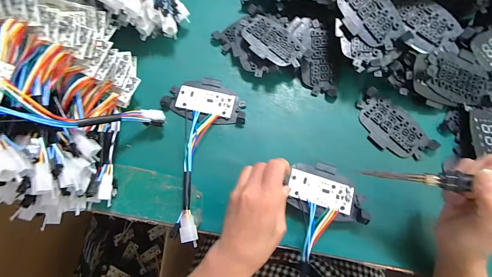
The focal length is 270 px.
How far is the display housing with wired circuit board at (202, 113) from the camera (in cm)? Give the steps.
Edges: (175, 85), (195, 247)
True span ≈ 22.5 cm
Span in pixels = √((195 − 175)² + (247 − 85)²) = 163 px
Depth = focal length × true span / span in pixels = 270 × 22.5 / 163 = 37.3 cm
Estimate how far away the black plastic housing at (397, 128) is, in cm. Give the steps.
Edges: (365, 91), (430, 154)
True span ≈ 13.1 cm
Span in pixels = √((430 − 365)² + (154 − 91)²) = 91 px
Depth = focal length × true span / span in pixels = 270 × 13.1 / 91 = 38.9 cm
